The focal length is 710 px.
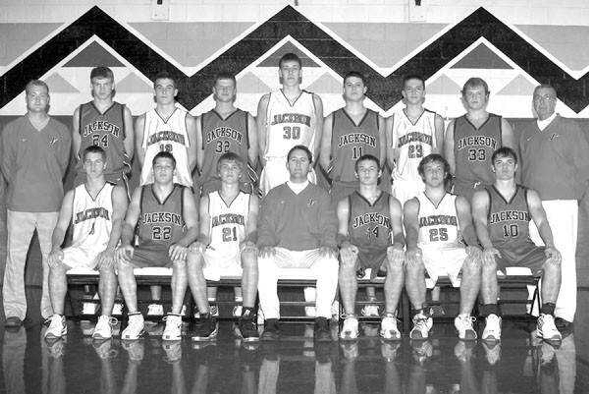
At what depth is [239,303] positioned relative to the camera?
4488mm

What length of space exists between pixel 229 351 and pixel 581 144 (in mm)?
2816

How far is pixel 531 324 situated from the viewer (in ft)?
15.0

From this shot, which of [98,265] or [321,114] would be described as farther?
[321,114]

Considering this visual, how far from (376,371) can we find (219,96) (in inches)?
102

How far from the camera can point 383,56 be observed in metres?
6.31

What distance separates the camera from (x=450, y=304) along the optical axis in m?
5.23

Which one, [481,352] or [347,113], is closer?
[481,352]

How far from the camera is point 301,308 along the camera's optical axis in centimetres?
554

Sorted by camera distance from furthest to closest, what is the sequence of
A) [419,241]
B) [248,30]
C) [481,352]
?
[248,30] > [419,241] > [481,352]

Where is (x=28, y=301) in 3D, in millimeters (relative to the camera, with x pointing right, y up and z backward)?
(-2097, -819, -5621)

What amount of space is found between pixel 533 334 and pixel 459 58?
2878mm

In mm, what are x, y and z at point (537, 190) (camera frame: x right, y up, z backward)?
(1624, 47, -4781)

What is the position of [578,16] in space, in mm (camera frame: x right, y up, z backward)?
(2524, 1598, -6336)

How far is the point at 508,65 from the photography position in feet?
20.6

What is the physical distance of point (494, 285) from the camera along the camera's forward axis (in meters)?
4.18

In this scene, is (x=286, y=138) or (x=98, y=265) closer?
(x=98, y=265)

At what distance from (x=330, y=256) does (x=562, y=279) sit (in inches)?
60.4

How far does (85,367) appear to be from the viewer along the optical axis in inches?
132

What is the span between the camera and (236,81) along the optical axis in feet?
20.7

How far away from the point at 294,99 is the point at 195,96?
1.43 m

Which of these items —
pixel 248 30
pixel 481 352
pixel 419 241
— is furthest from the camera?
pixel 248 30

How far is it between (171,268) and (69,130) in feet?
4.86
